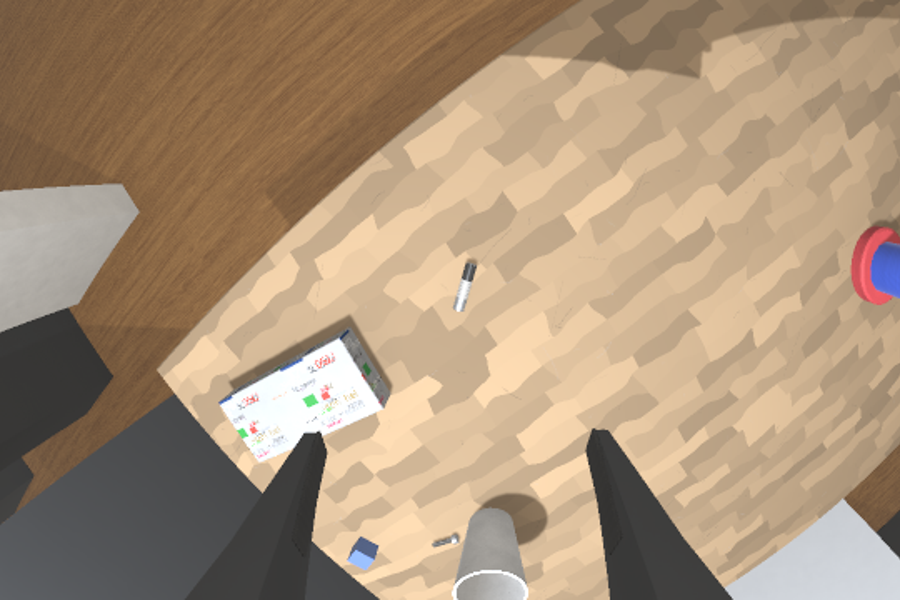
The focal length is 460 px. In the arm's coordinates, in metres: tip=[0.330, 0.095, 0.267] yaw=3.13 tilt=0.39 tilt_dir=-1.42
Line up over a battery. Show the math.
Battery: at (464, 287)
Going straight down, the gripper lands at: (477, 264)
Offset right in the image: about -0.012 m
Offset up in the image: about -0.019 m
Image right, in the arm's axes = (cos(yaw), sin(yaw)) = (cos(3.13), sin(3.13)) = (-1.000, 0.012)
Image up, in the arm's axes = (-sin(yaw), cos(yaw)) = (-0.012, -1.000)
Move = offset right * image right + offset up * image up = -0.012 * (-1.000, 0.012) + (-0.019) * (-0.012, -1.000) = (0.012, 0.019) m
Target = tip + move = (0.330, 0.095) + (0.012, 0.019) = (0.342, 0.114) m
Length of the move = sqrt(0.012^2 + 0.019^2) = 0.022 m
Lined up before moving (within 0.02 m)? 0.022 >= 0.02, so no
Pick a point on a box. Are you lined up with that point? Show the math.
Box: at (307, 395)
Going straight down, the gripper lands at: (477, 264)
Offset right in the image: about -0.160 m
Offset up in the image: about -0.119 m
Image right, in the arm's axes = (cos(yaw), sin(yaw)) = (cos(3.13), sin(3.13)) = (-1.000, 0.012)
Image up, in the arm's axes = (-sin(yaw), cos(yaw)) = (-0.012, -1.000)
Move = offset right * image right + offset up * image up = -0.160 * (-1.000, 0.012) + (-0.119) * (-0.012, -1.000) = (0.161, 0.117) m
Target = tip + move = (0.330, 0.095) + (0.161, 0.117) = (0.491, 0.212) m
Length of the move = sqrt(0.161^2 + 0.117^2) = 0.199 m
Lined up (within 0.02 m)? 0.199 >= 0.02, so no
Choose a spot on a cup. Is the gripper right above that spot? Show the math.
Cup: at (492, 555)
Going straight down, the gripper lands at: (477, 264)
Offset right in the image: about 0.019 m
Offset up in the image: about -0.261 m
Image right, in the arm's axes = (cos(yaw), sin(yaw)) = (cos(3.13), sin(3.13)) = (-1.000, 0.012)
Image up, in the arm's axes = (-sin(yaw), cos(yaw)) = (-0.012, -1.000)
Move = offset right * image right + offset up * image up = 0.019 * (-1.000, 0.012) + (-0.261) * (-0.012, -1.000) = (-0.016, 0.261) m
Target = tip + move = (0.330, 0.095) + (-0.016, 0.261) = (0.314, 0.356) m
Length of the move = sqrt((-0.016)^2 + 0.261^2) = 0.261 m
Lined up (within 0.02 m)? 0.261 >= 0.02, so no
